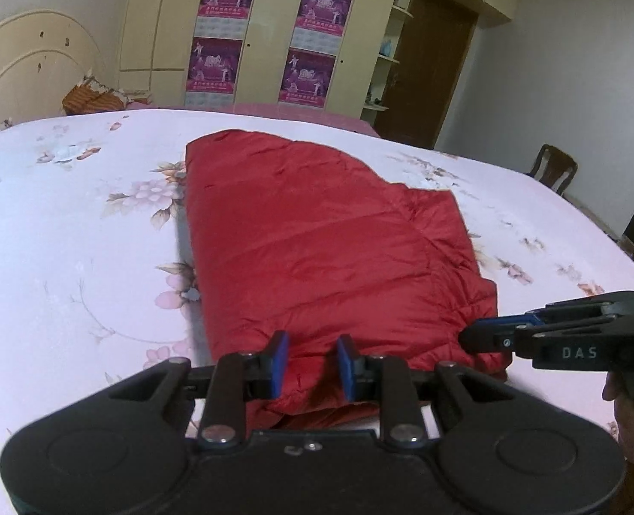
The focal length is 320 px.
Let me know the depth of the spot at pixel (570, 362). -> 0.12 m
What margin of depth does the spot at pixel (363, 107) have over the spot at pixel (259, 19)? -> 0.73 m
What's the range from the camera to the spot at pixel (306, 82)? -> 2.33 m
